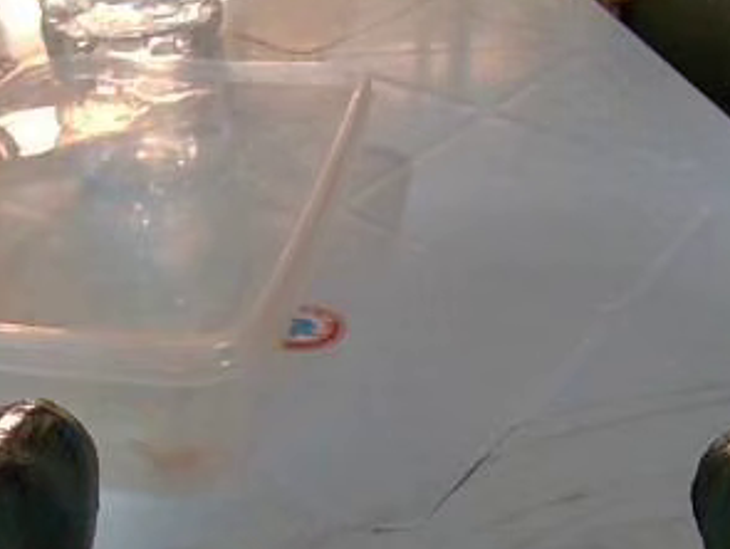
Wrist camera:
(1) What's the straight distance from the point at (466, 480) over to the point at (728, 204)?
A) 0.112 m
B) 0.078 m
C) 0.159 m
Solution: C)
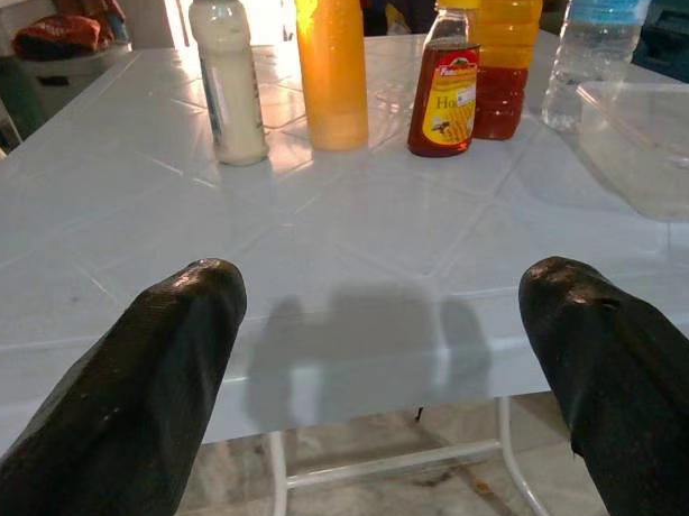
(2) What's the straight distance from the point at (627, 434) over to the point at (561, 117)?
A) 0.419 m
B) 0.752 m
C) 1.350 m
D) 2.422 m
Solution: A)
